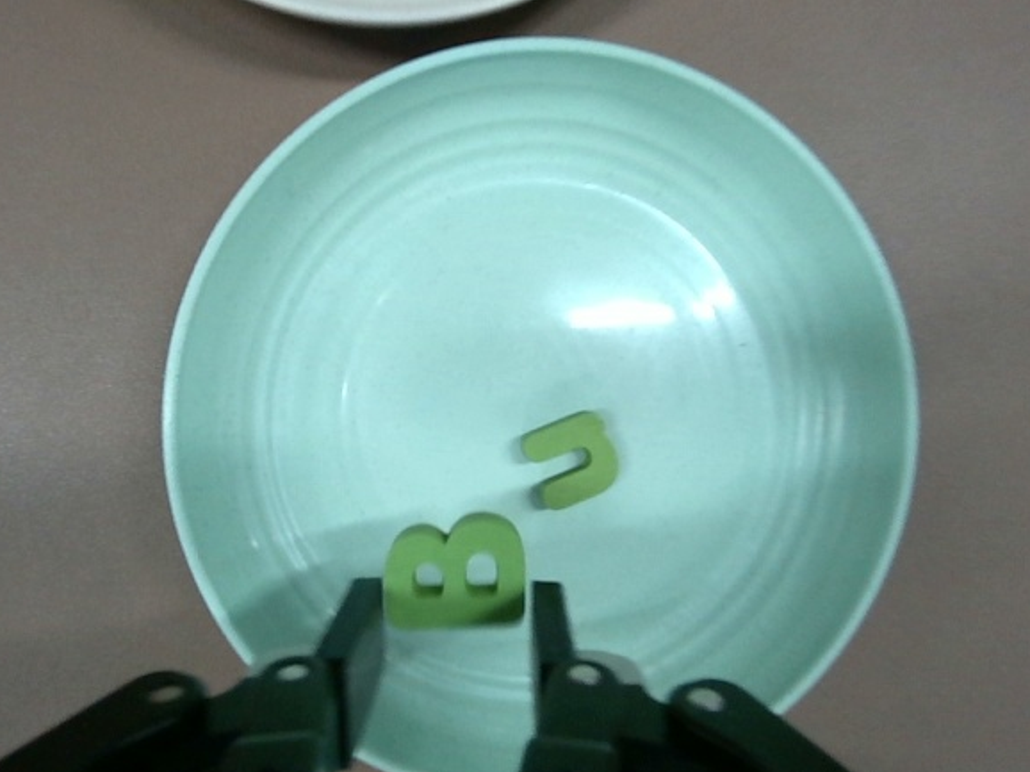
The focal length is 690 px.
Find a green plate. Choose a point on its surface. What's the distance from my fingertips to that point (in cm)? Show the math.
Where the fingertips would meet: at (455, 639), depth ≈ 16.4 cm
Green plate: at (523, 236), depth ≈ 19.9 cm
Forward = object depth − fingertip depth = 19.9 − 16.4 = 3.5 cm
Right of the fingertips ≈ 1.7 cm
Down from the fingertips ≈ -10.3 cm
Total distance = √(forward² + right² + down²) = √(3.5² + 1.7² + (-10.3)²) = 11.0 cm
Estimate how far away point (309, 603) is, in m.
0.187
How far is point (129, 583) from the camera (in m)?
0.193
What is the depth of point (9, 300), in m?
0.190
